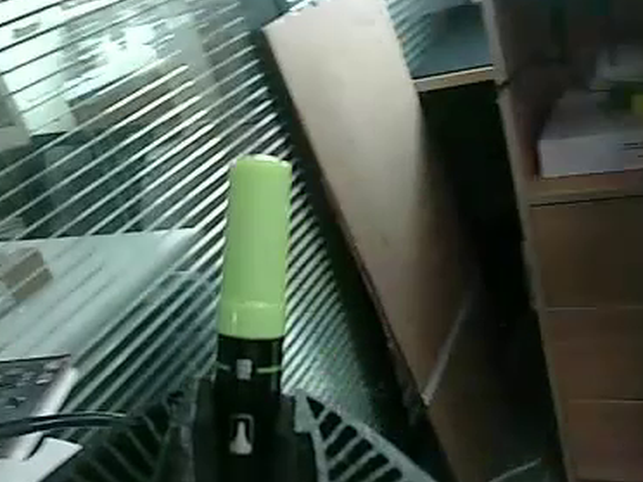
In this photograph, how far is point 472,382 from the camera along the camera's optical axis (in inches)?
57.19

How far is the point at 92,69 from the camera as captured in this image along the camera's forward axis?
873 mm

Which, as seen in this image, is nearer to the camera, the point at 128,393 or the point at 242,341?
the point at 242,341

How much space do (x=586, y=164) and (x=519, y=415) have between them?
63.0 cm

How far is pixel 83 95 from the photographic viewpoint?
0.86m

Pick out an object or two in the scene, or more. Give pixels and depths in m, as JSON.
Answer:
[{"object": "leaning board", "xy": [377, 208], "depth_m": 1.238}, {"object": "marker", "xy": [256, 249], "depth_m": 0.134}]

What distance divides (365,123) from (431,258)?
0.907 feet

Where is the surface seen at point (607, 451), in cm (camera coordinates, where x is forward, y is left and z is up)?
(139.2, -49.2, -36.5)

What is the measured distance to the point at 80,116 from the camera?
85.6 cm

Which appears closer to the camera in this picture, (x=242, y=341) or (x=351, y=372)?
(x=242, y=341)

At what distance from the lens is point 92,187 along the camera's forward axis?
867 millimetres

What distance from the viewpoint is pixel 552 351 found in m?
1.33

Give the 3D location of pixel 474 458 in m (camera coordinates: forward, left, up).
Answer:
(1.436, -0.276, -0.395)

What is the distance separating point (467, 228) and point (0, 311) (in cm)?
95.8

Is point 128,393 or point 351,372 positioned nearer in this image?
point 128,393

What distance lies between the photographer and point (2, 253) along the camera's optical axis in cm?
77.2

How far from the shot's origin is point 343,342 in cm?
122.1

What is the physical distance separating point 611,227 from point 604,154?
106 millimetres
